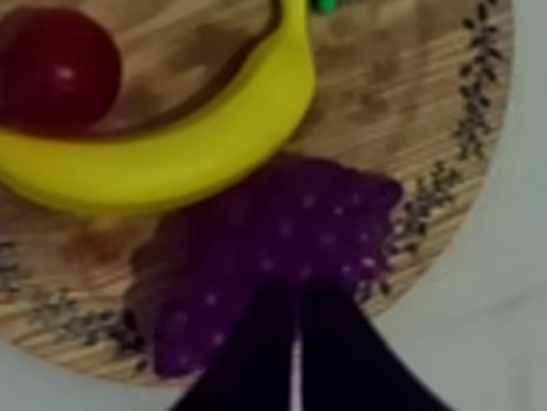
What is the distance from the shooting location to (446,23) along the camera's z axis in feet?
1.328

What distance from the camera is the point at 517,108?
1.428ft

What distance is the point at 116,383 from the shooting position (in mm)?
349

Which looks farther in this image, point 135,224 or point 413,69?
point 413,69

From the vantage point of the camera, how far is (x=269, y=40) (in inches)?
13.94

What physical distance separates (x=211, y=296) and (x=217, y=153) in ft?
0.195

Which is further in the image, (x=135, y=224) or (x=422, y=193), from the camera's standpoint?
(x=422, y=193)

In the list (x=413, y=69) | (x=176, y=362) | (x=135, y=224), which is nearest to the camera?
(x=176, y=362)

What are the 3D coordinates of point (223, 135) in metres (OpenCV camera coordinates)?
(-0.021, -0.029, 0.332)

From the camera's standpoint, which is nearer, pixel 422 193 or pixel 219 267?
pixel 219 267

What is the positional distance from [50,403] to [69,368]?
23 mm

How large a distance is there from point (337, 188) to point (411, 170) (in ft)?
0.263

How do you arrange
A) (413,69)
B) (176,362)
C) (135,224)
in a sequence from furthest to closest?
(413,69) > (135,224) > (176,362)

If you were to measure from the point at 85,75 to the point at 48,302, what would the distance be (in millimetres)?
102

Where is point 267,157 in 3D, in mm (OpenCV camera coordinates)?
(-3, -21, 347)

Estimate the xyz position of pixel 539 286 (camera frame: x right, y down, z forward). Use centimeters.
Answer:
(15.7, 4.9, 45.4)

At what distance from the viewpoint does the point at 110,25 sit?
0.341 metres

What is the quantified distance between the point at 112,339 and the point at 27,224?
64 millimetres

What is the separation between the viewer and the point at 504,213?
43.8 cm

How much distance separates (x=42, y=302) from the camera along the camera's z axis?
334mm

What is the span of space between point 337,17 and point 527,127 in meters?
0.135

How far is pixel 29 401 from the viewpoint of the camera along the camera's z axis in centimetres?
34.4

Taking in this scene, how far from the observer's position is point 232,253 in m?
0.320
